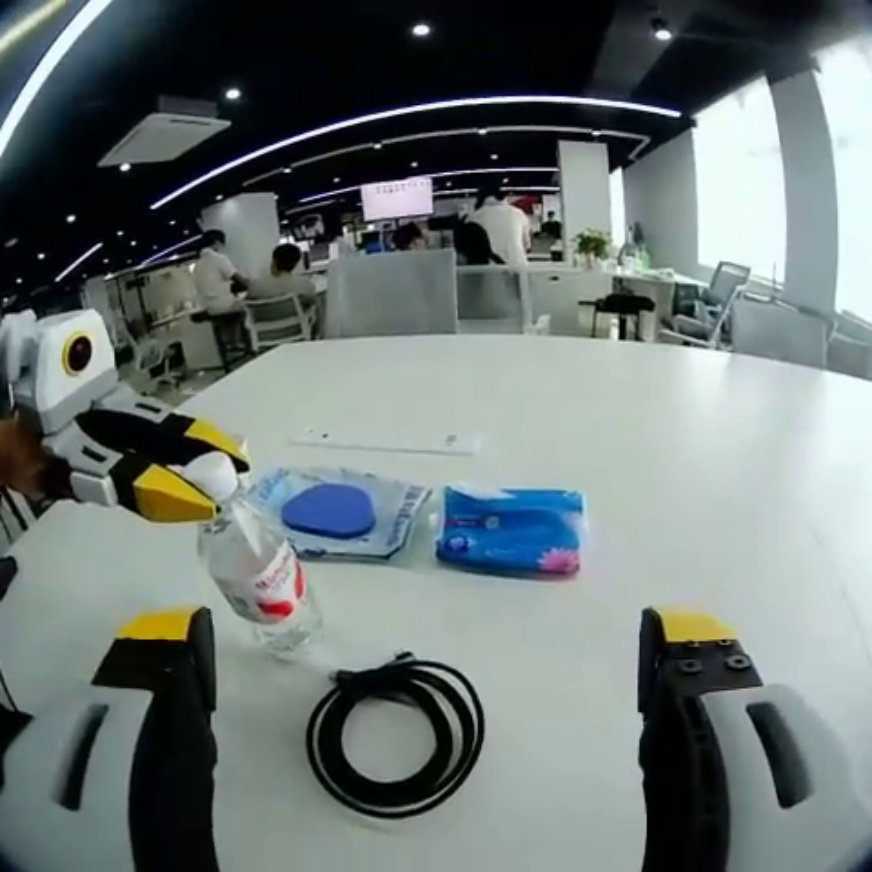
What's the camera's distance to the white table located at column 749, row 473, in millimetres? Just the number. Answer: 395
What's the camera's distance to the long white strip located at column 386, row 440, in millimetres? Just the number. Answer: 566
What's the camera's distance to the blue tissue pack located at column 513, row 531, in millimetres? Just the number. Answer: 342
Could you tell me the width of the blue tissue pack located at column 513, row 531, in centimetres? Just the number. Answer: 8.0
